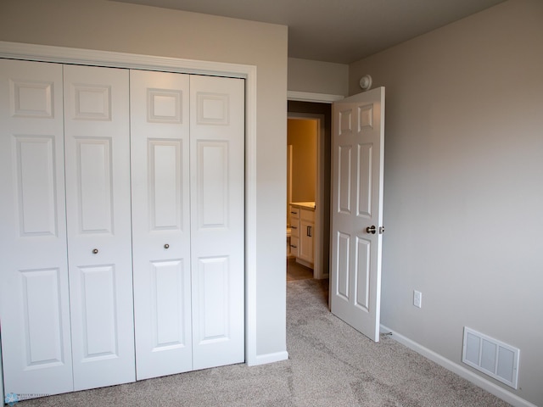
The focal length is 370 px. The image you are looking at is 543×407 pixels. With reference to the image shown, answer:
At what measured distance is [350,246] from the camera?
331 centimetres

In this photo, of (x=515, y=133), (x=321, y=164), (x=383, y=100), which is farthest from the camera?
(x=321, y=164)

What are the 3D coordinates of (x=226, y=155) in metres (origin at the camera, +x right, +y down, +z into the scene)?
(-0.31, -0.33, 2.57)

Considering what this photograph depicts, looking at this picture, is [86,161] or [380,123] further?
[380,123]

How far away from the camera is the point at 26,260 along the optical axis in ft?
7.27

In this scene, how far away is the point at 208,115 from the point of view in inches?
98.7

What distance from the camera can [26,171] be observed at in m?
2.19

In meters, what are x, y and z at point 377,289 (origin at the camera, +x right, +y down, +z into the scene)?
(0.85, 0.70, 2.99)

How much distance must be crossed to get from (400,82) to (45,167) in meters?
2.67

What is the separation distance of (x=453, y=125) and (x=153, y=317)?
2436mm

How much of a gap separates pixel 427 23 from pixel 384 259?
6.20 feet

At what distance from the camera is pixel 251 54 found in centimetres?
255

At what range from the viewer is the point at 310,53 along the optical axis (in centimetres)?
330

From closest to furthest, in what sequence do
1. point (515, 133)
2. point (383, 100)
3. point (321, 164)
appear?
point (515, 133) → point (383, 100) → point (321, 164)

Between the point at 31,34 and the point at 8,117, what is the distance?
494 millimetres

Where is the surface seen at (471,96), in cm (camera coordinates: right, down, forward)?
(132, -71, 245)

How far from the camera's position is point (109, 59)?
2.25 meters

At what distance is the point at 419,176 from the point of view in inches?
113

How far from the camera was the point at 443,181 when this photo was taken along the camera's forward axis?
2658 mm

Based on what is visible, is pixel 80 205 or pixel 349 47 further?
pixel 349 47

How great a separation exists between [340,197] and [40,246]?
94.7 inches

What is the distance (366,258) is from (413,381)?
3.22 feet

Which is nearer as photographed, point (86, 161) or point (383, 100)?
point (86, 161)
